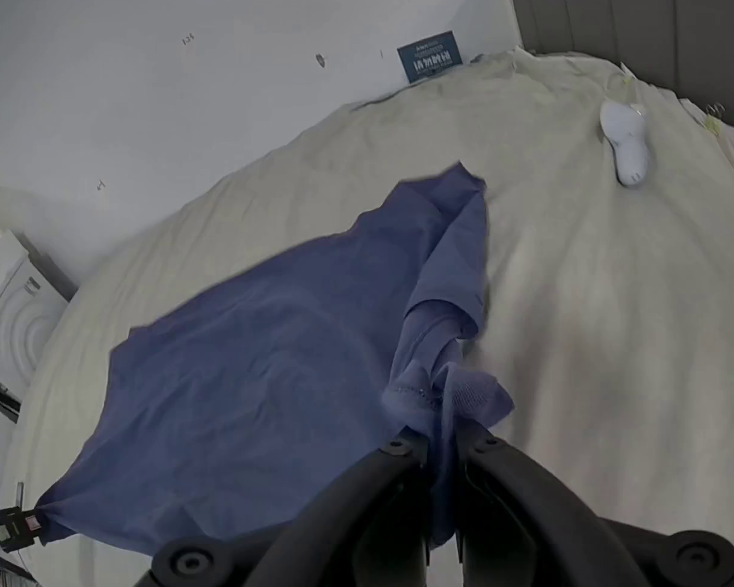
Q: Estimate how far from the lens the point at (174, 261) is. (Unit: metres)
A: 0.711 metres
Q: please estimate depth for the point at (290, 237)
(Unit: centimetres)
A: 50.6 centimetres
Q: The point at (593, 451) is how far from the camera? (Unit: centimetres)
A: 16.9 centimetres
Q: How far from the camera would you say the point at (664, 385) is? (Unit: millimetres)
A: 163 millimetres
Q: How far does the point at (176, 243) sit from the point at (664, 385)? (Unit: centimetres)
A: 95.0 centimetres
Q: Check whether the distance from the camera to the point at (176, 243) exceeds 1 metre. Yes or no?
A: no
